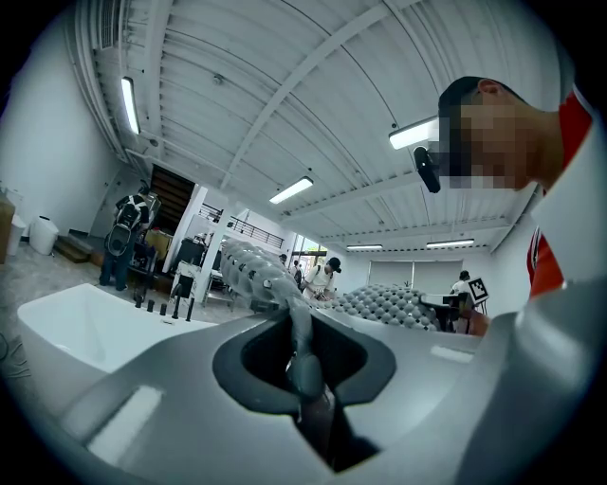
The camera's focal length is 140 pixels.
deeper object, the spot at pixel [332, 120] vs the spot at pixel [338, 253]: the spot at pixel [338, 253]
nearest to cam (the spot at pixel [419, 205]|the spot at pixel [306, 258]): the spot at pixel [419, 205]
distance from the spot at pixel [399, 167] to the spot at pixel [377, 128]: 1.0 m
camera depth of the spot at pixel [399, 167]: 2.3 m
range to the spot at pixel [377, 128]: 1.7 m
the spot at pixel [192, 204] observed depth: 3.0 m
